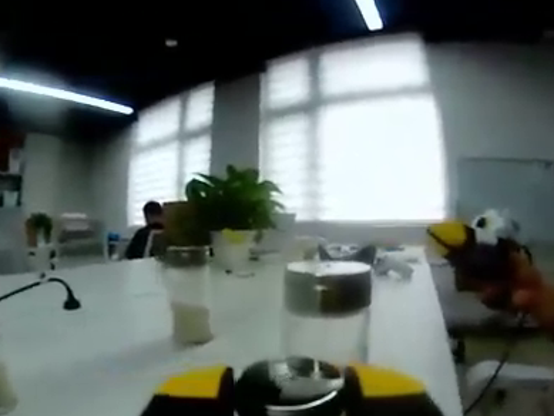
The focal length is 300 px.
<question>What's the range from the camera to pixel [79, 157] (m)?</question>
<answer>The depth is 4.498 m.</answer>
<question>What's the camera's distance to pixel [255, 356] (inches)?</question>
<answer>Around 12.1 in.</answer>
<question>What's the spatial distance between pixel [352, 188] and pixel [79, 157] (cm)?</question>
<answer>Straight line: 475.3 cm.</answer>
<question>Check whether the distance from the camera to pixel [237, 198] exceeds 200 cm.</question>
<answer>no</answer>
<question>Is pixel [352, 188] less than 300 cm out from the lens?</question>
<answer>yes</answer>
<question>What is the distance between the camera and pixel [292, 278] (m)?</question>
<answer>Around 0.167 m.</answer>
